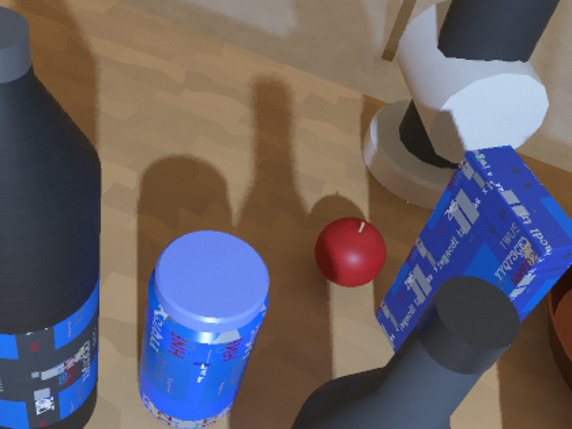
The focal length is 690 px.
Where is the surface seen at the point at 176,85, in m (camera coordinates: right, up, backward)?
(-0.123, 0.143, -0.759)

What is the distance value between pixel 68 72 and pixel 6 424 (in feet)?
1.389

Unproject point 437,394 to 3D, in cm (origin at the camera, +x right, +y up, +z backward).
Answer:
(5.5, -6.5, -25.0)

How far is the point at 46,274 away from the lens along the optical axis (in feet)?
1.064

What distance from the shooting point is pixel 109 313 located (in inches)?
21.59

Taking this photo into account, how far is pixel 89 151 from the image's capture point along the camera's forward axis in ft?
1.071

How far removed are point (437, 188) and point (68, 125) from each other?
0.451 metres

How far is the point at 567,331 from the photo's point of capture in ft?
2.089

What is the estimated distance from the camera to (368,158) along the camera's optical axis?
28.63 inches

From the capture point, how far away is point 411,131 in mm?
701

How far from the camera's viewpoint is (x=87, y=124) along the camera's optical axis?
68.8 centimetres

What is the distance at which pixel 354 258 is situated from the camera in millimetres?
580

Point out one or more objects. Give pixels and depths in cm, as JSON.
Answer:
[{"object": "box", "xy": [485, 240], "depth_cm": 45.8}, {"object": "jar", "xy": [200, 327], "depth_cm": 39.9}]
